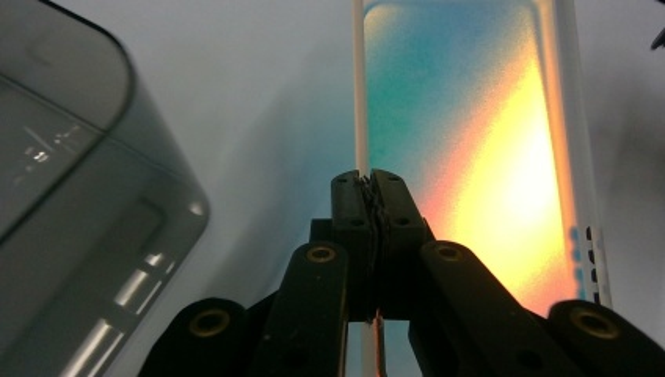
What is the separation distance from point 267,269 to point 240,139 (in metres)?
0.074

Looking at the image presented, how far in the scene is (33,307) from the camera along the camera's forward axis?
14.8cm

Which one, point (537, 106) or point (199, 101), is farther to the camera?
point (199, 101)

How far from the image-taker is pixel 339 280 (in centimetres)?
6.5

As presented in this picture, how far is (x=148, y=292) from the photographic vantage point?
0.509ft

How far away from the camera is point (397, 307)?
0.271 ft

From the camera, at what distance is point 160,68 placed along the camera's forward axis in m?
0.202

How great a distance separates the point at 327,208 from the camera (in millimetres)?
182

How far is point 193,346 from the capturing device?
5.1cm

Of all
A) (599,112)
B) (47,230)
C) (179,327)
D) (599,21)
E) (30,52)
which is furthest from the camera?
(599,21)

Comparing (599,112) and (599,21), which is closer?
(599,112)

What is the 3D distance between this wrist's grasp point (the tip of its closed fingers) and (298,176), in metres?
0.080

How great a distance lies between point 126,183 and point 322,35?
150 millimetres

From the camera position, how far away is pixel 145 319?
15.1 centimetres

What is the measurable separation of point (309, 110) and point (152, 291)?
4.95 inches

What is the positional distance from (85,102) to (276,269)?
0.142m

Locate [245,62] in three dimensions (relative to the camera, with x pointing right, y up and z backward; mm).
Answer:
(-54, 79, -211)

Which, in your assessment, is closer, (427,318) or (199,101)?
(427,318)

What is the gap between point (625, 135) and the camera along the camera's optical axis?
22.3 centimetres

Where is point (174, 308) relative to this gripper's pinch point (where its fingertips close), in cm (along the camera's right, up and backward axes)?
(-8.2, -4.7, -4.2)

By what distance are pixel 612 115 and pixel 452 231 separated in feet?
0.579

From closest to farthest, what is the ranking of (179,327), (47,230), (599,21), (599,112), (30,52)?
1. (179,327)
2. (47,230)
3. (30,52)
4. (599,112)
5. (599,21)

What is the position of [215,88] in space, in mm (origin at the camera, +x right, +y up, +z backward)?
(-69, 59, -201)

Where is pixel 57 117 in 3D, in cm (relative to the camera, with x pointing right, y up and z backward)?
(-14.9, 3.9, -18.2)

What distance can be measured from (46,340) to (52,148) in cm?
9.4

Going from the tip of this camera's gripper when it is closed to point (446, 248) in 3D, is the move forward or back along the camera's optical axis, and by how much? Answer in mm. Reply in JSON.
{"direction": "back", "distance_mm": 38}

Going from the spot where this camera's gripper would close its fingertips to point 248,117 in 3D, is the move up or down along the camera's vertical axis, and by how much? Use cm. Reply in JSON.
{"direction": "up", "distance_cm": 4.9}
